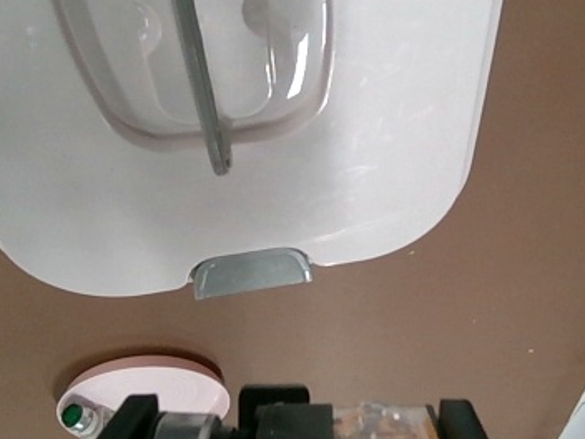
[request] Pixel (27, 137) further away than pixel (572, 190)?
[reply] no
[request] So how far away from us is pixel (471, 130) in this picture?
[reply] About 29.9 centimetres.
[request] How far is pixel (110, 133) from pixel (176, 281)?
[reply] That's roughly 10.3 centimetres.
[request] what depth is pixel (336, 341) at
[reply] I'd say 71.6 centimetres.
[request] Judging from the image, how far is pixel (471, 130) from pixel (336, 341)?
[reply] Estimated: 45.5 centimetres.
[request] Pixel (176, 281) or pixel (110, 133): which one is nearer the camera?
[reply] Looks like pixel (110, 133).
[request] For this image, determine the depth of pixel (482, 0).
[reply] Estimated at 24.6 centimetres.
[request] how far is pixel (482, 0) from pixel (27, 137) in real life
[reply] It's about 19.1 centimetres.
